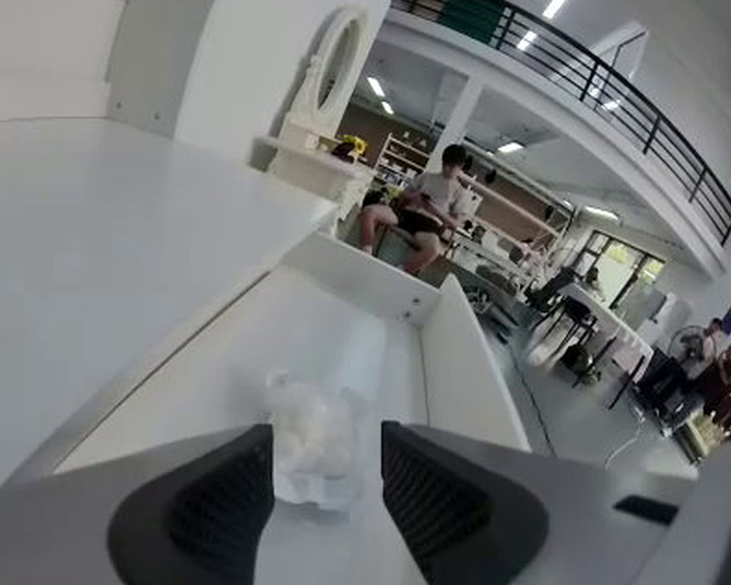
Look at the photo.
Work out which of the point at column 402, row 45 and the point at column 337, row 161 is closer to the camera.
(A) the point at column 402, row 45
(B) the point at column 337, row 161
(B)
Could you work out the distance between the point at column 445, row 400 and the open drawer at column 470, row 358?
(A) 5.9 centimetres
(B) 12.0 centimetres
(A)
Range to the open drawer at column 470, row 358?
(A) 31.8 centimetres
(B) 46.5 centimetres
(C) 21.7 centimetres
(A)
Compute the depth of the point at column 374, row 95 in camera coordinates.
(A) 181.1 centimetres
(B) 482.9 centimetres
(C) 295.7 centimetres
(B)
